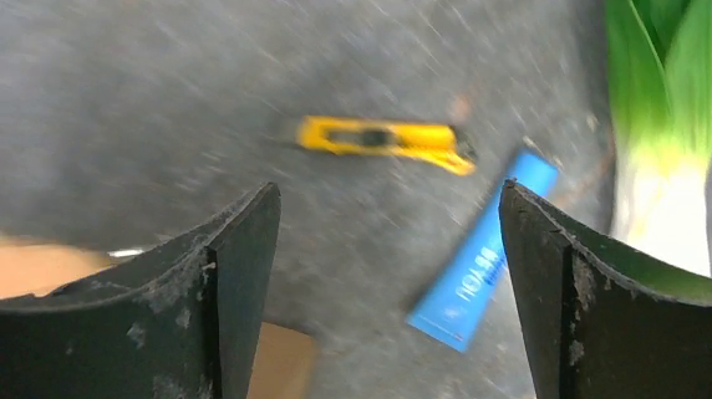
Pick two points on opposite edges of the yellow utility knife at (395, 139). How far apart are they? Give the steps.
Real size ≈ 14.5 cm
Endpoints: (284, 121), (475, 153)
Apparent size = √((475 − 284)² + (153 − 121)²) = 194 px
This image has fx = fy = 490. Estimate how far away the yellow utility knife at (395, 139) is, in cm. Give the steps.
Depth = focal length × real size ÷ apparent size = 490 × 14.5 ÷ 194 = 36.6 cm
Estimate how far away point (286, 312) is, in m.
0.364
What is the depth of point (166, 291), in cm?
7.5
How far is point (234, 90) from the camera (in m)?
0.375
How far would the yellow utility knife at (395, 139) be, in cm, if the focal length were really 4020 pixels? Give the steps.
Depth = focal length × real size ÷ apparent size = 4020 × 14.5 ÷ 194 = 300.5 cm
